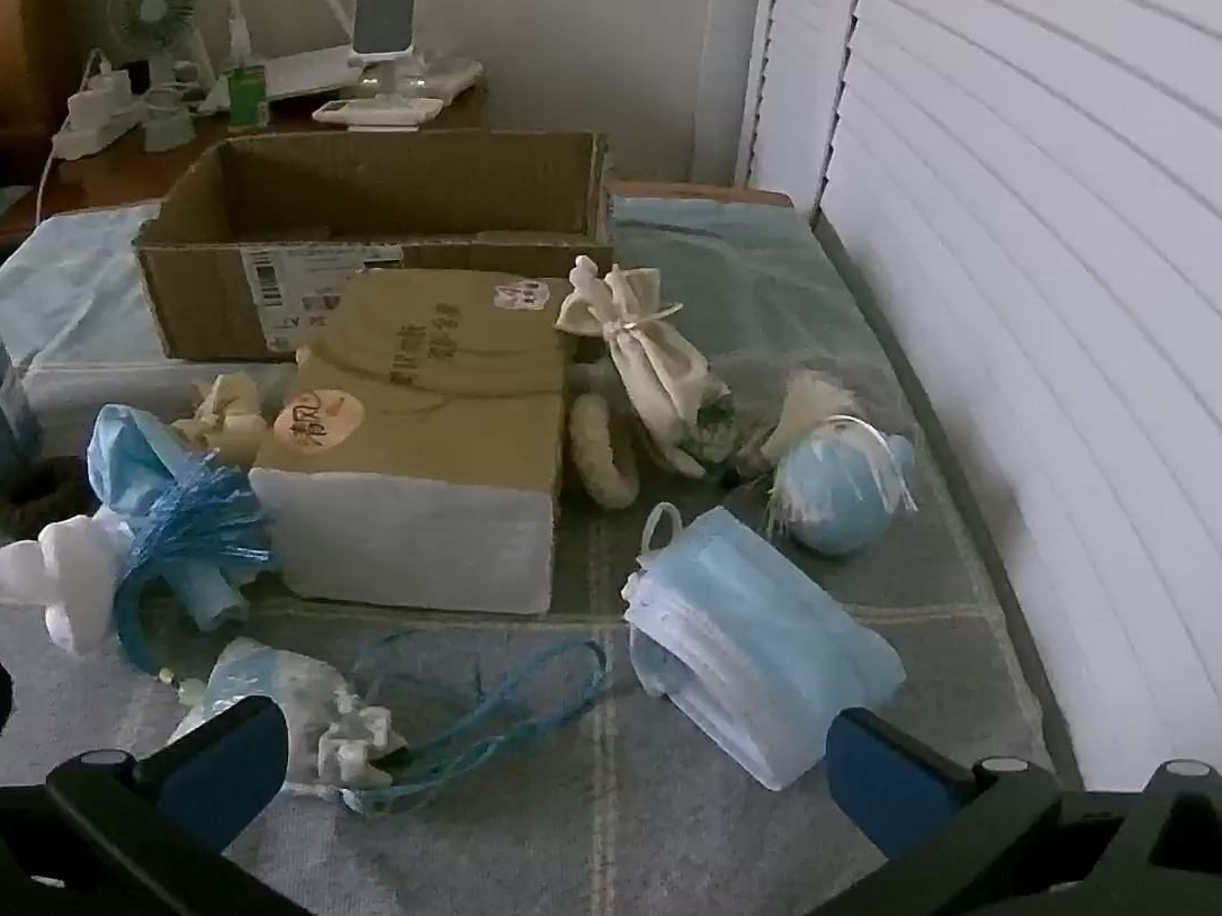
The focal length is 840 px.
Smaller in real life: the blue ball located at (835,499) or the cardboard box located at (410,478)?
blue ball
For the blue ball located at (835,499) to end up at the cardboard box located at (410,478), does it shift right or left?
left
